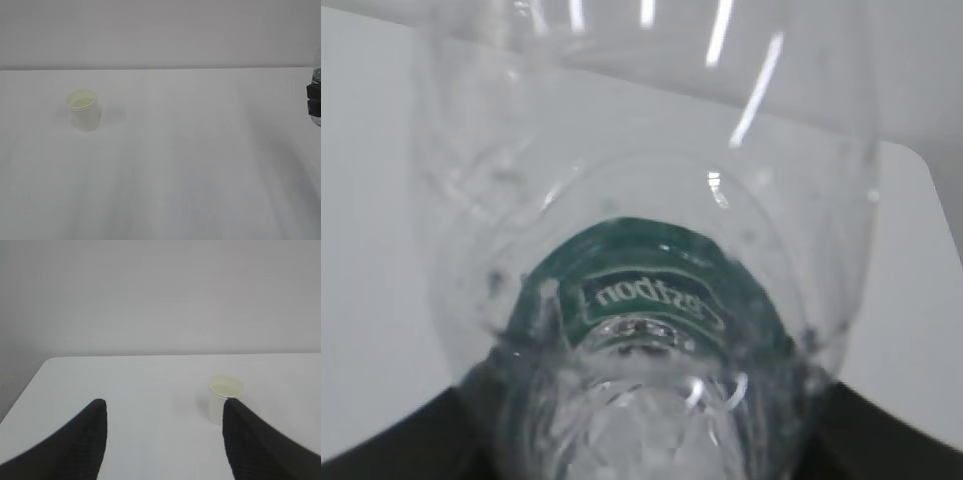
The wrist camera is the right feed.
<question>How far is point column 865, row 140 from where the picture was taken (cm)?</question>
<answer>51.1</answer>
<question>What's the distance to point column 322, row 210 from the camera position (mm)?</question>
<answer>336</answer>
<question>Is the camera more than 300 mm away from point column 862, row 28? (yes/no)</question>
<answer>Yes</answer>
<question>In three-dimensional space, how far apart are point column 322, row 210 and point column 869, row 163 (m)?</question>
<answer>0.467</answer>
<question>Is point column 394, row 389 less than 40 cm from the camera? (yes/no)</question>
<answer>Yes</answer>
